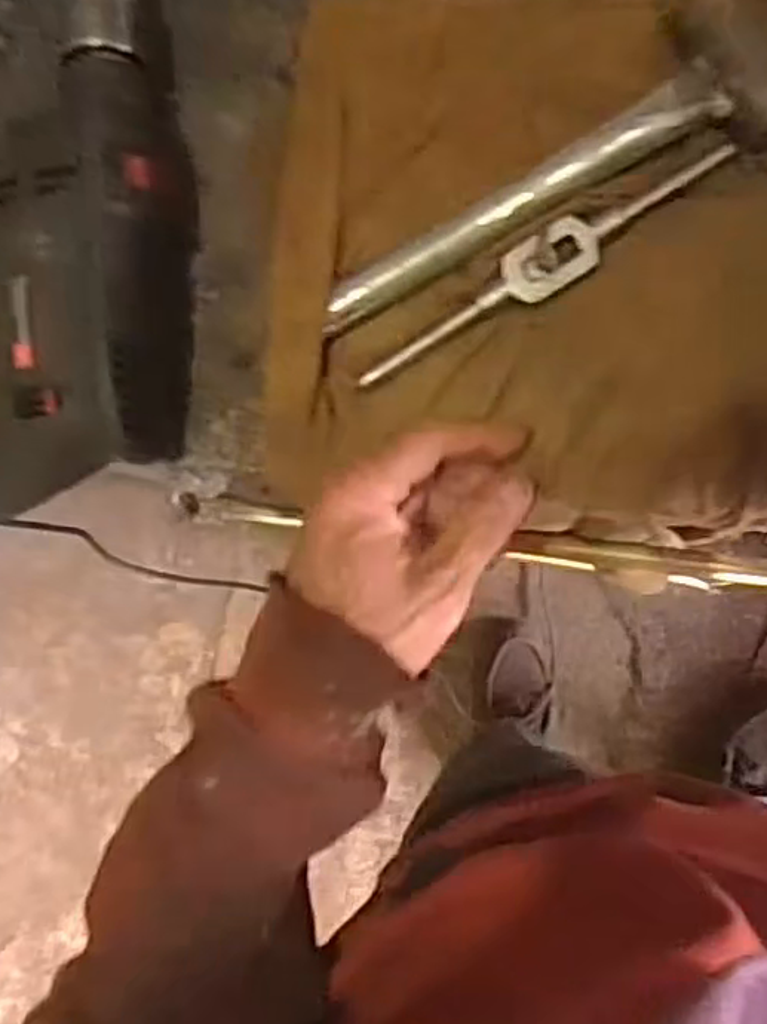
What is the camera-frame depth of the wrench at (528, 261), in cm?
45.3
